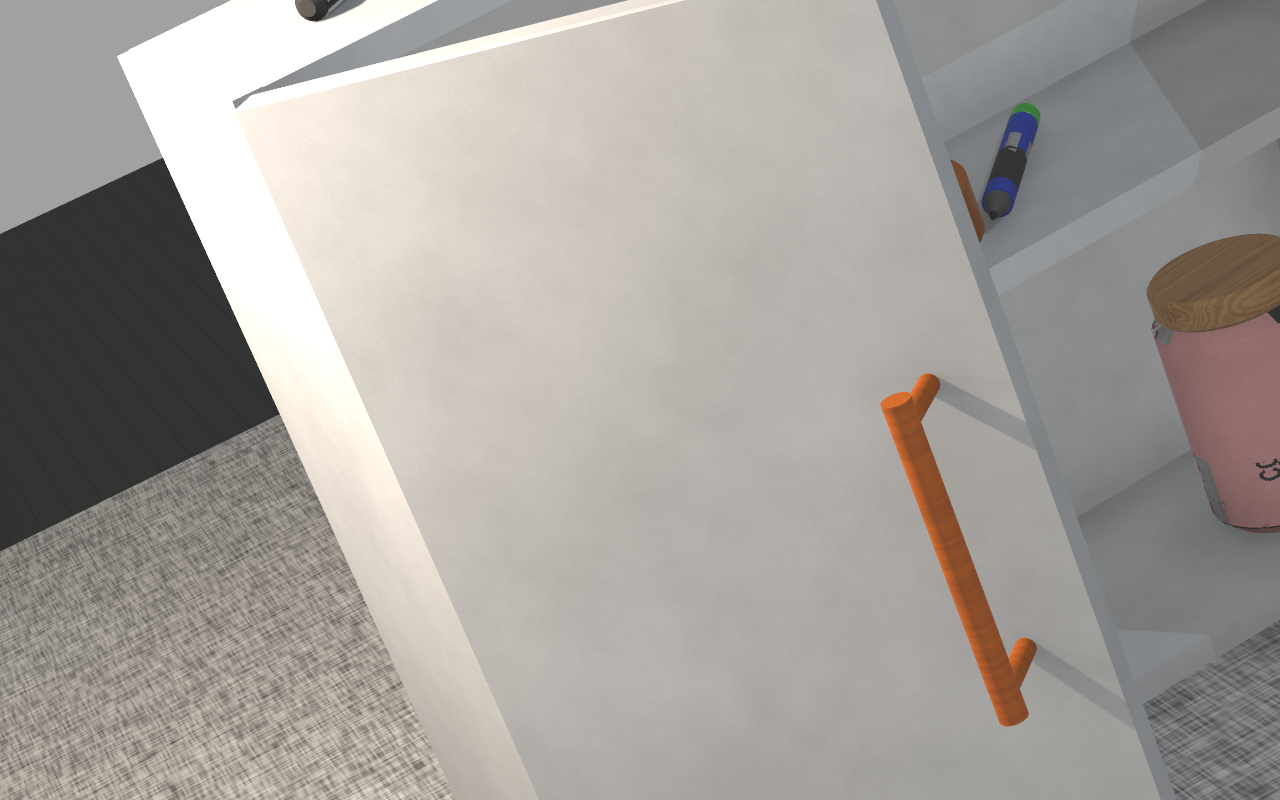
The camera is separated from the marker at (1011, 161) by 1.35 m.
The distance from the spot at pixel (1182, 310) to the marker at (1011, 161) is 0.11 m.
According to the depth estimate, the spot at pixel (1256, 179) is 1.52 m from the camera.
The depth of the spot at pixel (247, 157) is 1.16 m.
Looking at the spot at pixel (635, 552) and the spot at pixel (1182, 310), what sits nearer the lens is the spot at pixel (635, 552).
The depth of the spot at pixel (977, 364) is 1.07 m.
